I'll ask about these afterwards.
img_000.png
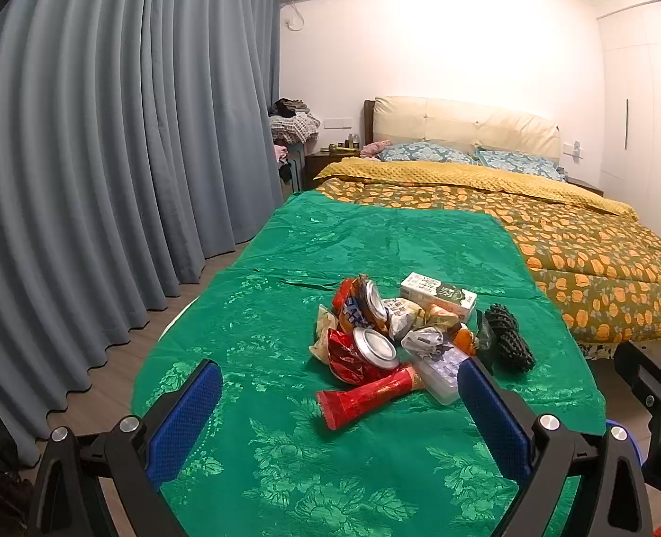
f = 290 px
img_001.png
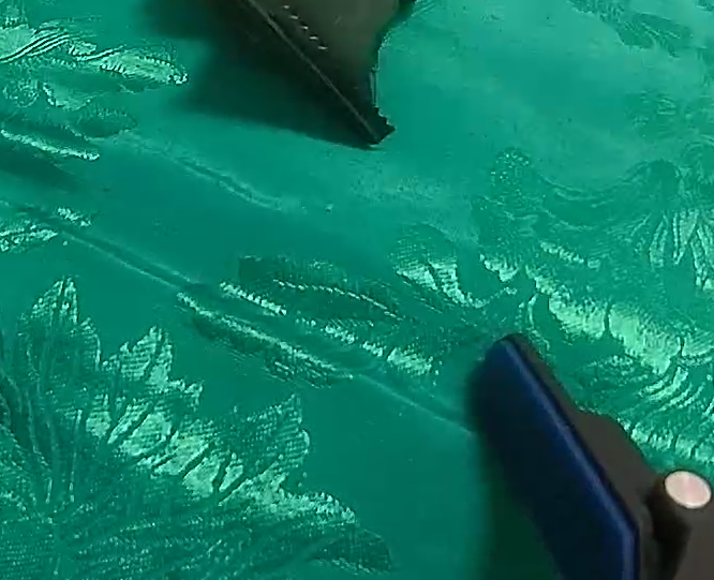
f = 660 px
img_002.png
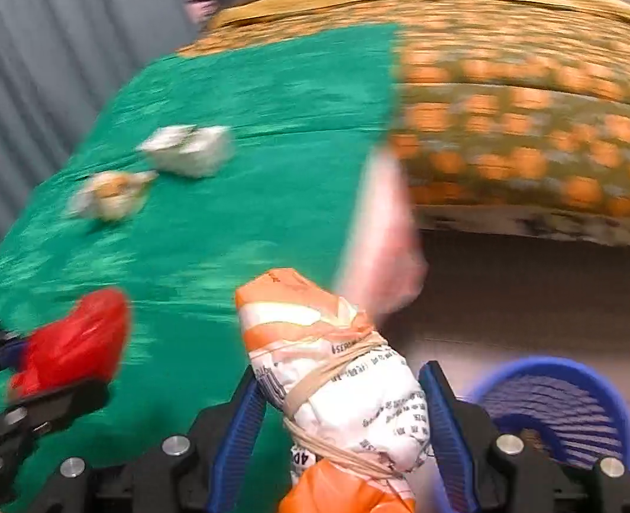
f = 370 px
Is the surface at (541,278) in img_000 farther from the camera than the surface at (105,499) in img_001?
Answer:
Yes
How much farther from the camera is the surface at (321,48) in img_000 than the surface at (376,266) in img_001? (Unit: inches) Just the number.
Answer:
77.9
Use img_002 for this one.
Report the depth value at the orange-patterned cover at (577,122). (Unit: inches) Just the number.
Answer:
15.3
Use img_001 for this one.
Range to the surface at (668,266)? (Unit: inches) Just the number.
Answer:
5.4
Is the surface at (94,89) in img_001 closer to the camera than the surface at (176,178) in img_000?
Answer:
Yes
